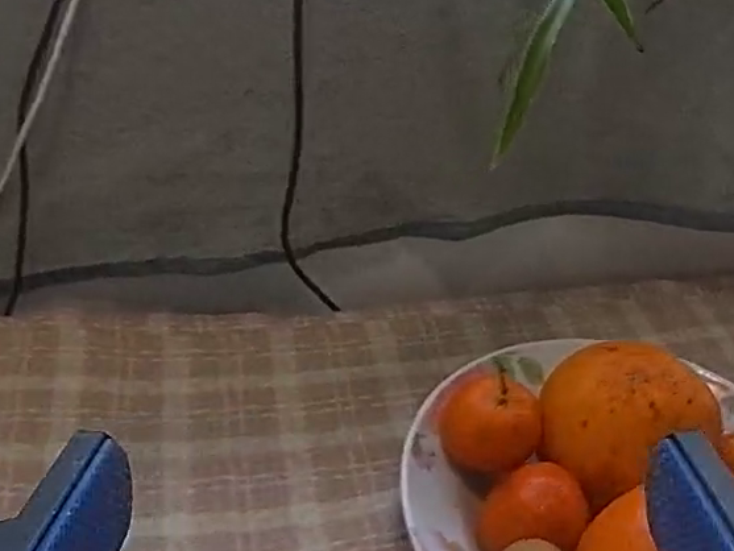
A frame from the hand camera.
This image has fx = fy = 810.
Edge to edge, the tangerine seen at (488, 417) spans 37 millimeters.
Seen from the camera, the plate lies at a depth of 285 millimeters.
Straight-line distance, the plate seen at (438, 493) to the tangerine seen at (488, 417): 34 millimeters.
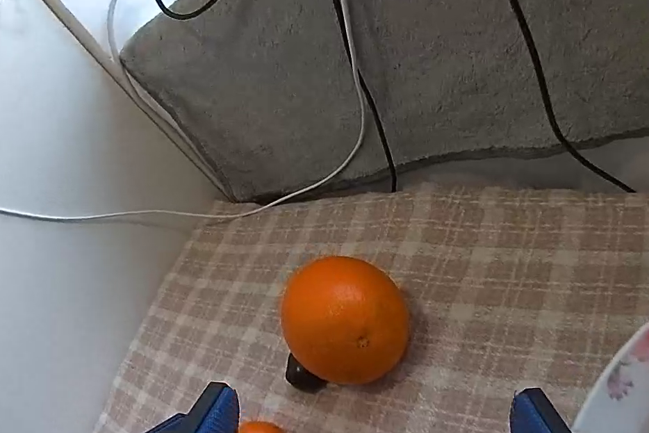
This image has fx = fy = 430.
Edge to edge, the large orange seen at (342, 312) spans 64 millimeters.
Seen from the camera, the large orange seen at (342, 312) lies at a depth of 195 millimeters.
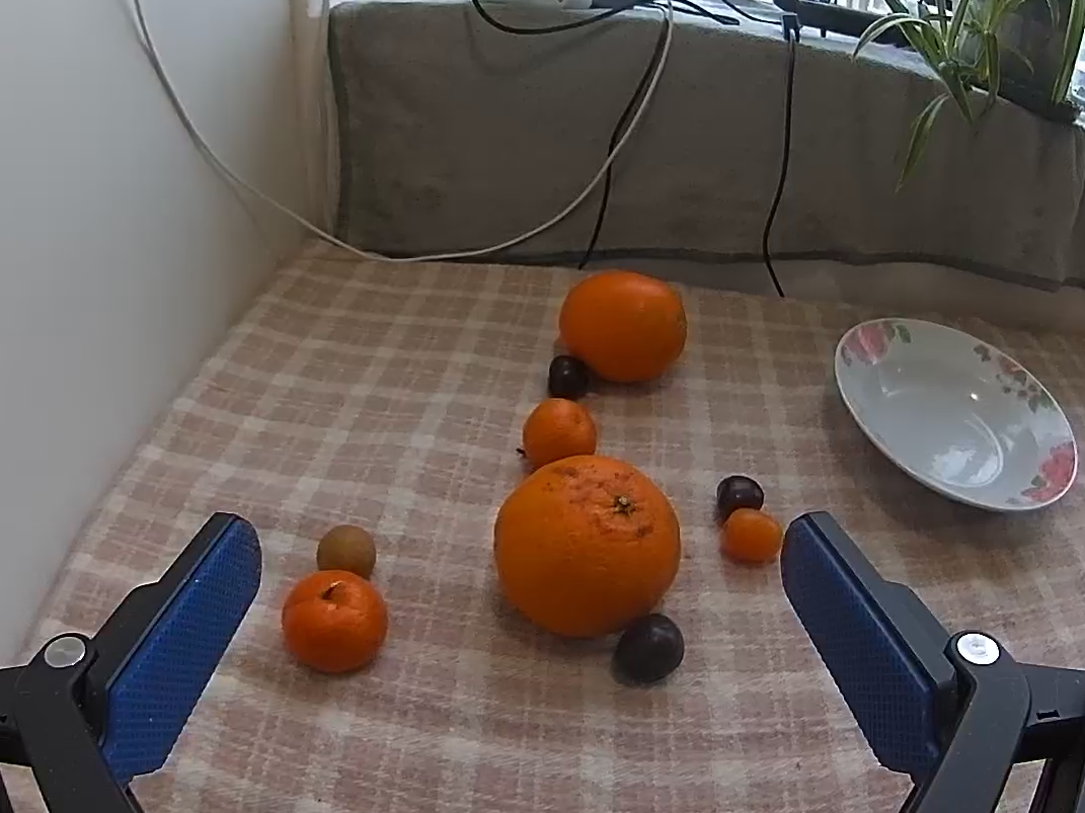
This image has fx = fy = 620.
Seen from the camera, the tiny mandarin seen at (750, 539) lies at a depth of 254 millimeters.
